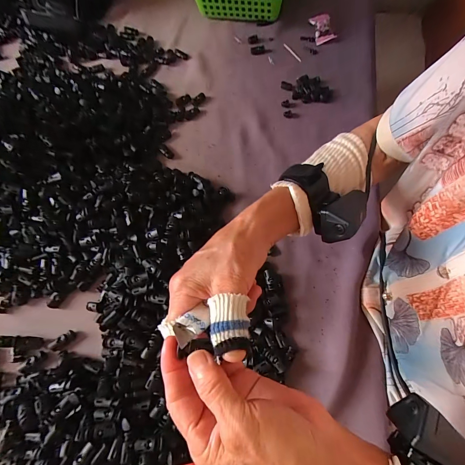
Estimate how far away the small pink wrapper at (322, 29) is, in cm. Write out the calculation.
Edge pixels: (316, 15), (327, 43)
Actual size ≈ 6.1 cm
Size in the image = sqrt((327 - 316)^2 + (43 - 15)^2) = 30 px
Focal length ≈ 270 px
Depth = focal length * actual size / size in the image = 270 * 6.1 / 30 = 54.9 cm
